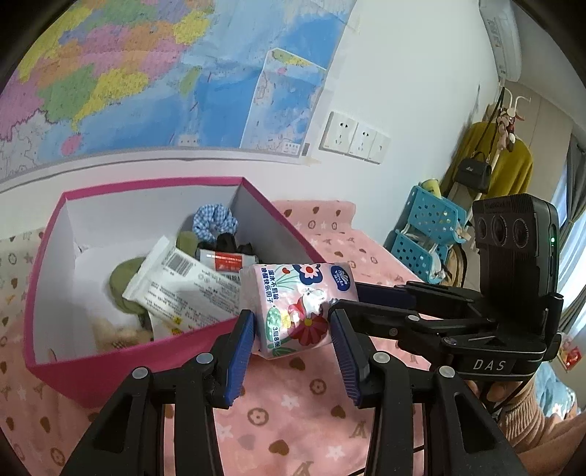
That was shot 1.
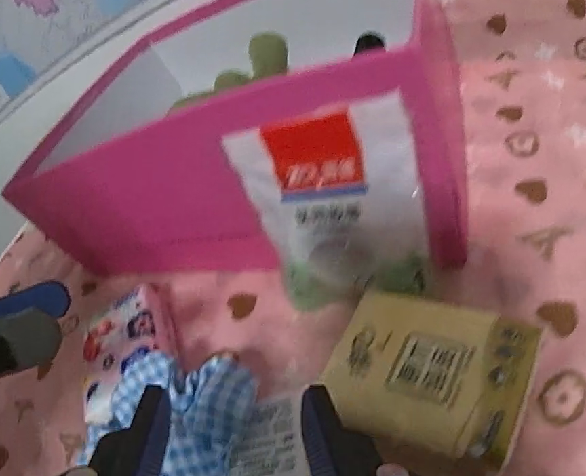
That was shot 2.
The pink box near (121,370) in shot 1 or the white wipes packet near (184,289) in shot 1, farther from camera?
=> The white wipes packet
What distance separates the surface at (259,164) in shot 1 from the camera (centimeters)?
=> 38.9 cm
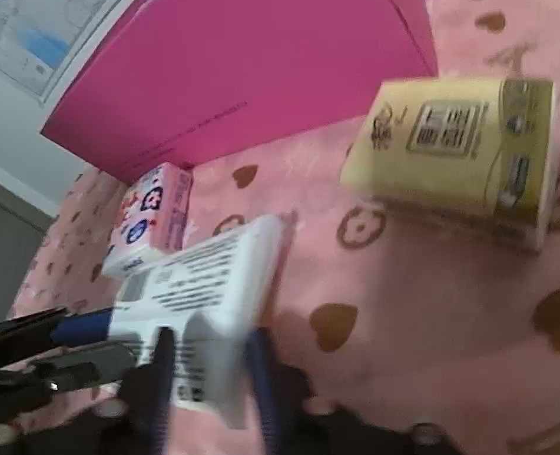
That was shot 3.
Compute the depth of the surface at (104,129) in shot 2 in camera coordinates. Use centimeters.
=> 35.5 cm
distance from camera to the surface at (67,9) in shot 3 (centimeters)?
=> 43.7 cm
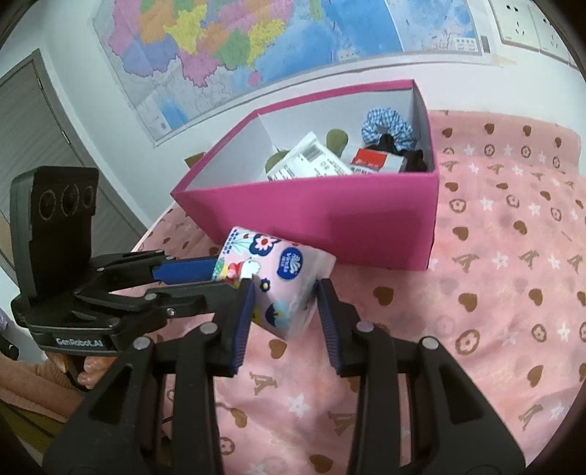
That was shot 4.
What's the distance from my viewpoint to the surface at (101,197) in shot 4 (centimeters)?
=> 107.0 cm
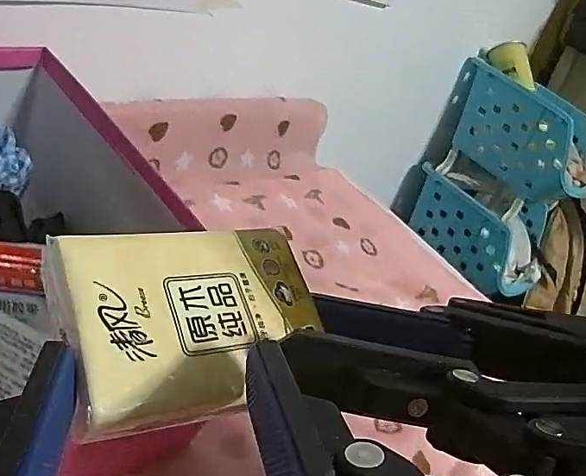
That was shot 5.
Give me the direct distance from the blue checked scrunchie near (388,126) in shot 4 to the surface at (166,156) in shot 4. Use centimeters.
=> 74.0 cm
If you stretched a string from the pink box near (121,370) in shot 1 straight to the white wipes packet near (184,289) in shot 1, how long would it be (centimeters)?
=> 10.8 cm
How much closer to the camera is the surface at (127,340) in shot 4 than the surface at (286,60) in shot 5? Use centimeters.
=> 45.9 cm
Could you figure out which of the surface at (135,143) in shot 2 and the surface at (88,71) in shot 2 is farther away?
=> The surface at (88,71) in shot 2
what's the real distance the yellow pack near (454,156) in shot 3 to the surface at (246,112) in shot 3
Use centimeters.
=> 13.2 cm
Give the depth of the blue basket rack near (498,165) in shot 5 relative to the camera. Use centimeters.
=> 89.9 cm
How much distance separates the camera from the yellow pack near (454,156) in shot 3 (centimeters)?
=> 10.0 cm
